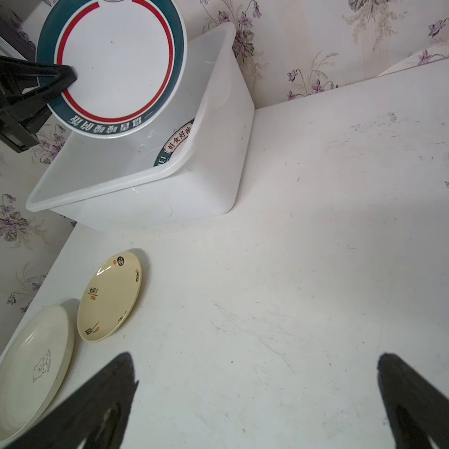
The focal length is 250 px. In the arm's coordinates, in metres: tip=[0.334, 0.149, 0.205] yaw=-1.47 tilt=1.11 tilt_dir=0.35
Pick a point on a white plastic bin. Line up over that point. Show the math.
White plastic bin: at (148, 197)
Going straight down, the gripper lands at: (346, 390)
Gap right in the image ≈ -0.234 m
Gap up in the image ≈ 0.237 m
Image right, in the arm's axes = (cos(yaw), sin(yaw)) = (cos(-1.47), sin(-1.47)) = (0.101, -0.995)
Image up, in the arm's axes = (-sin(yaw), cos(yaw)) = (0.995, 0.101)
Move = gap right · image right + gap up · image up = -0.234 · (0.101, -0.995) + 0.237 · (0.995, 0.101) = (0.212, 0.257) m
Goal = tip + move = (0.334, 0.149) + (0.212, 0.257) = (0.546, 0.406) m
Length of the move = √(0.212² + 0.257²) = 0.333 m
Lined up before the move (within 0.02 m)? 0.333 ≥ 0.02, so no
